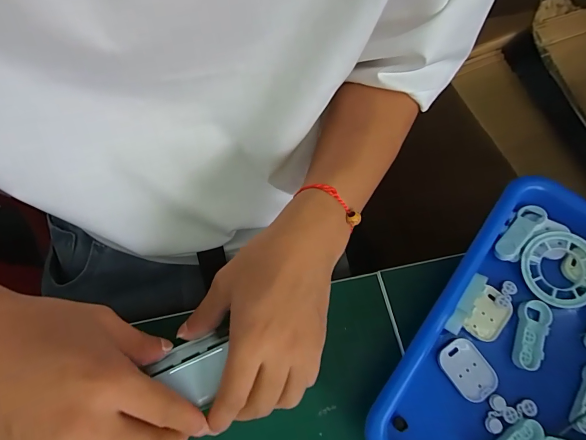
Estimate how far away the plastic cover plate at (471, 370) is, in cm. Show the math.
Edges: (448, 344), (488, 396)
True span: about 4.7 cm
Span in the image = sqrt((488 - 448)^2 + (396 - 344)^2) = 66 px
Focal length: about 350 px
Distance = focal length * true span / span in the image = 350 * 4.7 / 66 = 24.9 cm
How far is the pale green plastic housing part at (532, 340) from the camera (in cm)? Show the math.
Edges: (538, 300), (529, 371)
True span: about 5.2 cm
Span in the image = sqrt((538 - 529)^2 + (371 - 300)^2) = 72 px
Distance = focal length * true span / span in the image = 350 * 5.2 / 72 = 25.3 cm
